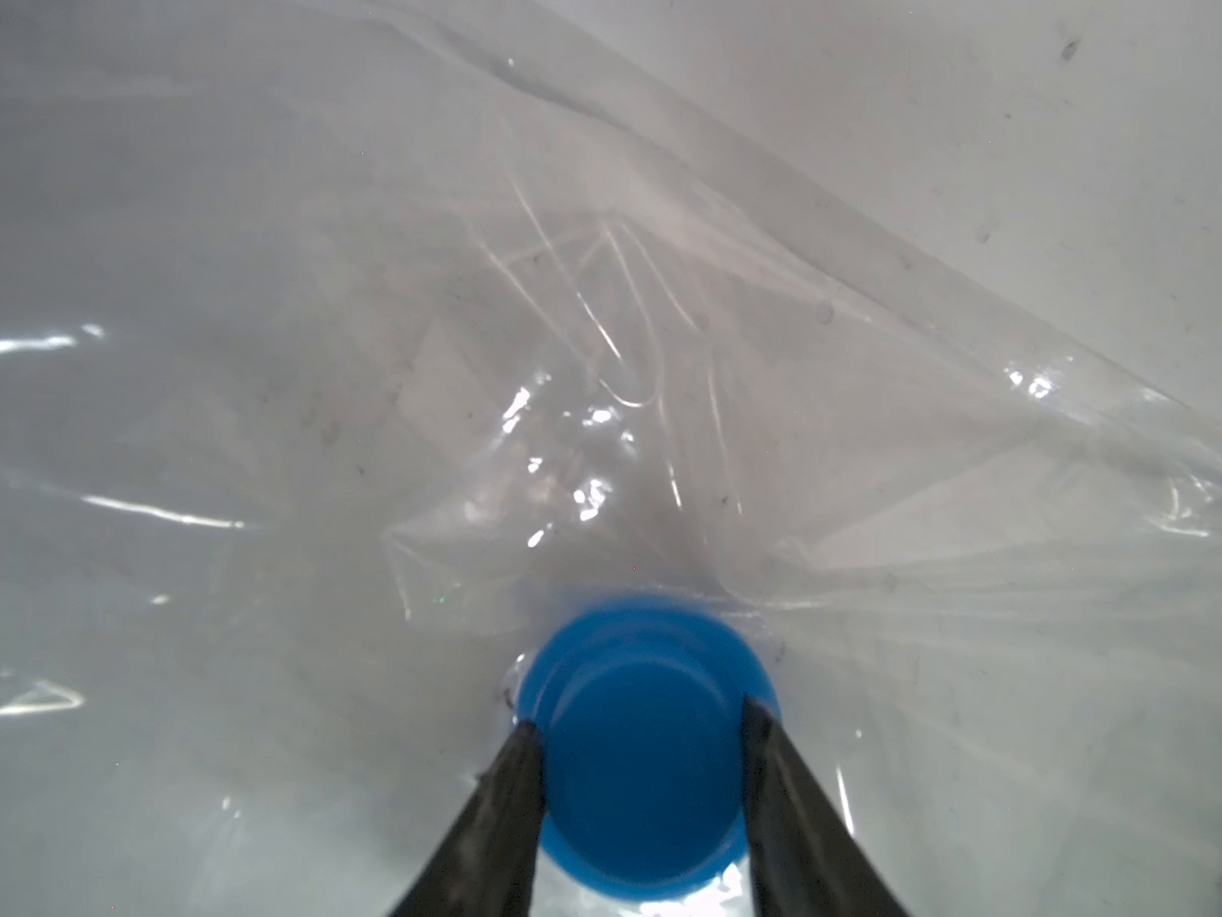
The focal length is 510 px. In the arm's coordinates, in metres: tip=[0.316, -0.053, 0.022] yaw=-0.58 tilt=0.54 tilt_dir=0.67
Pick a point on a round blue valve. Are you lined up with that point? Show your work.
Round blue valve: pixel (641, 776)
Where the gripper would land: (641, 739)
Offset right in the image ≈ -0.002 m
Offset up in the image ≈ -0.001 m
Image right, in the arm's axes = (cos(yaw), sin(yaw)) = (cos(-0.58), sin(-0.58)) = (0.836, -0.548)
Image up, in the arm's axes = (-sin(yaw), cos(yaw)) = (0.548, 0.836)
Move = offset right · image right + offset up · image up = -0.002 · (0.836, -0.548) + (-0.001) · (0.548, 0.836) = (-0.002, 0.000) m
Target = tip + move = (0.316, -0.053) + (-0.002, 0.000) = (0.314, -0.053) m
Distance to move = √((-0.002)² + 0.000²) = 0.002 m
Lined up (within 0.02 m)? 0.002 < 0.02, so yes
